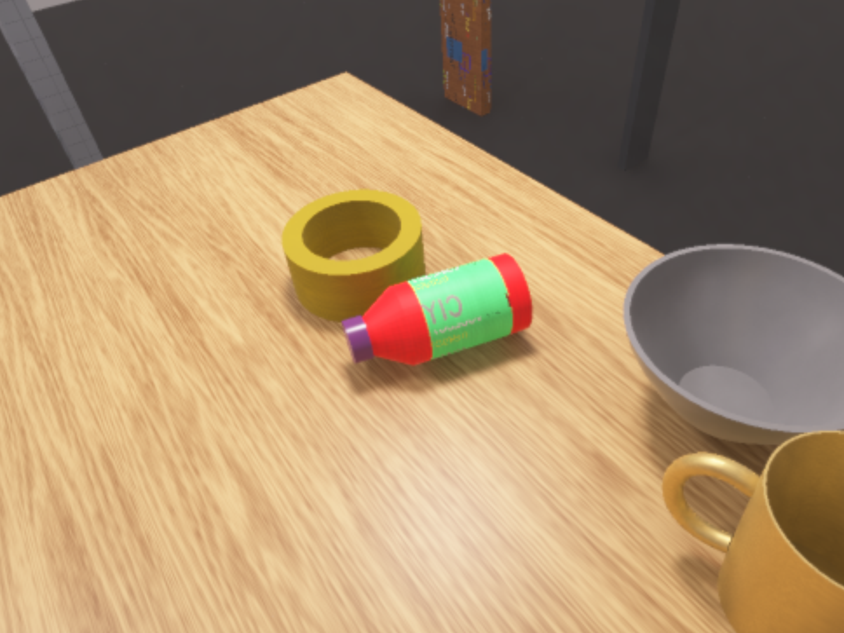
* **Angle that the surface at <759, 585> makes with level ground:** 87°
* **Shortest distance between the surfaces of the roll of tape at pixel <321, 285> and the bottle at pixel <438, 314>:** 1.4 cm
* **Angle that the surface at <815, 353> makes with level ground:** 57°
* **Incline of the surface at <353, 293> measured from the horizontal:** 90°
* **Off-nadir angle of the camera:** 46°
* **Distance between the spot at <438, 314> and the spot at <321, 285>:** 9.7 cm
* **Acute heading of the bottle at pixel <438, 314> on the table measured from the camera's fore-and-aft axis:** 74°
